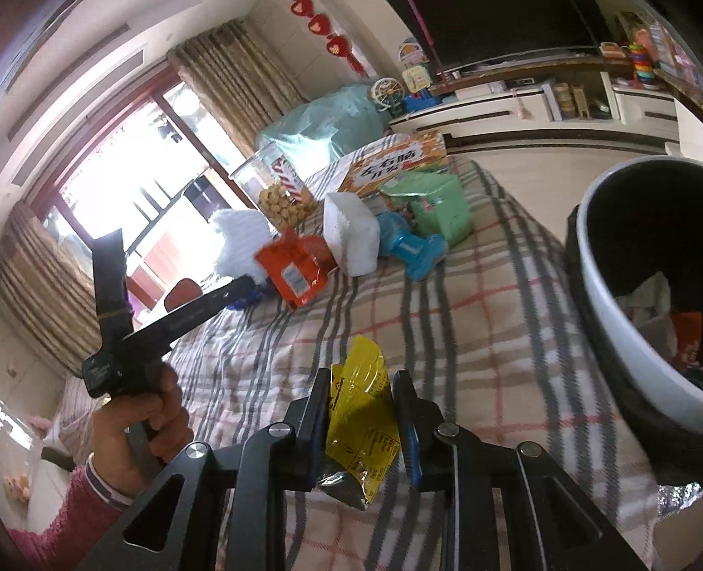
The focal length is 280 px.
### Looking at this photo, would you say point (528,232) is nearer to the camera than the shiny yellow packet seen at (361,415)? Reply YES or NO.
NO

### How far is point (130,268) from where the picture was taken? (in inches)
102.7 in

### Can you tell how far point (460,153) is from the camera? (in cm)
151.1 cm

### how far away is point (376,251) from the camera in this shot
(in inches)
8.8 in

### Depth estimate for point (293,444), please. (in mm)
73 mm

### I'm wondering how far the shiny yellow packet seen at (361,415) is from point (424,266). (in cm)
11.8 cm

